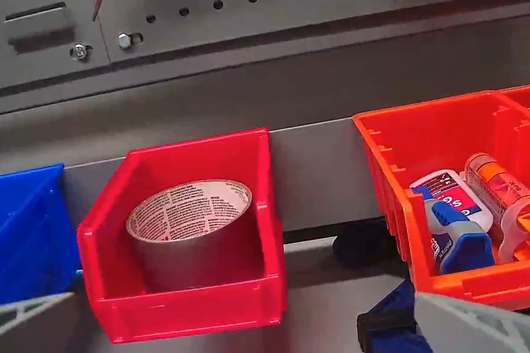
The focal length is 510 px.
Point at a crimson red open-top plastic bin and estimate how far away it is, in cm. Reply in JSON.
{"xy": [130, 311], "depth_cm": 26.6}
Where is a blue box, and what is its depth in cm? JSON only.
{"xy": [5, 228], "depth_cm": 29.4}
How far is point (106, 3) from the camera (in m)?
0.365
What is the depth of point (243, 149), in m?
0.364
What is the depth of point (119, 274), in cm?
28.8
